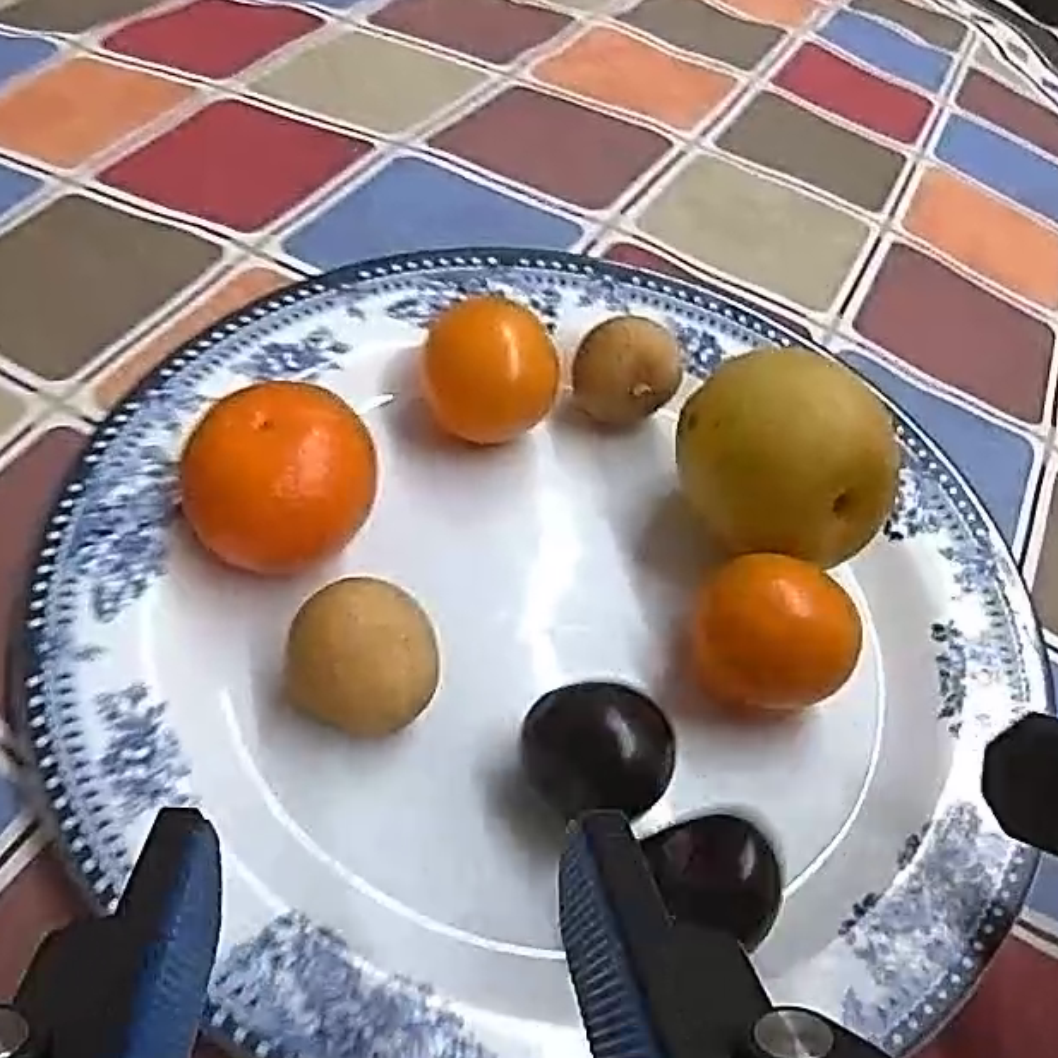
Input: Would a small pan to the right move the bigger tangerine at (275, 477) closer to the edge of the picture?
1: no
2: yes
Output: 2
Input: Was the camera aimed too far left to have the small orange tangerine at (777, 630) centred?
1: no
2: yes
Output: 2
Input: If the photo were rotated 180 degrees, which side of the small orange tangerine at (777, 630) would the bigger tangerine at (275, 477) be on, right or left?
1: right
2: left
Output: 1
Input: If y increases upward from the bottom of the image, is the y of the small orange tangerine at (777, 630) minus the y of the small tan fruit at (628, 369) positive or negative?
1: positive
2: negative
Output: 2
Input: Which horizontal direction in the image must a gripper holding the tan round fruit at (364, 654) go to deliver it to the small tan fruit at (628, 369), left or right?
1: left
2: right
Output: 2
